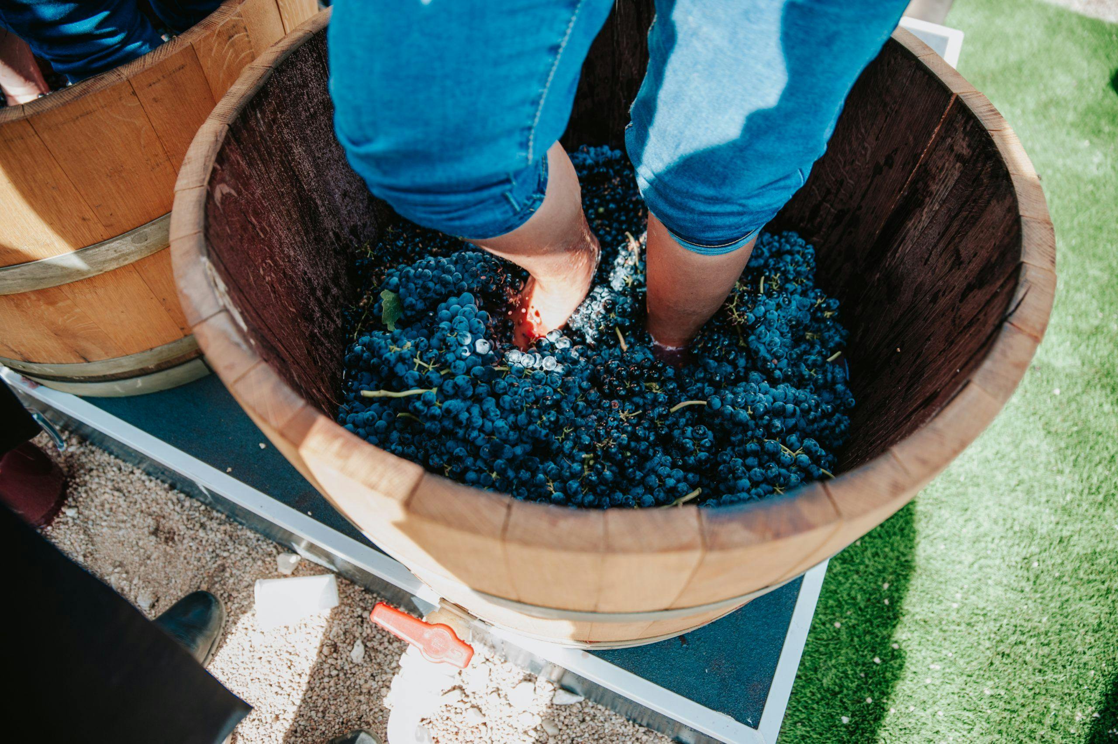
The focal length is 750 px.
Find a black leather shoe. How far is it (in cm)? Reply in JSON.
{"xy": [194, 623], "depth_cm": 101.3}
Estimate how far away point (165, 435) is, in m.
1.076
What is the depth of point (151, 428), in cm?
108.3
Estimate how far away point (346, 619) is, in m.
1.054
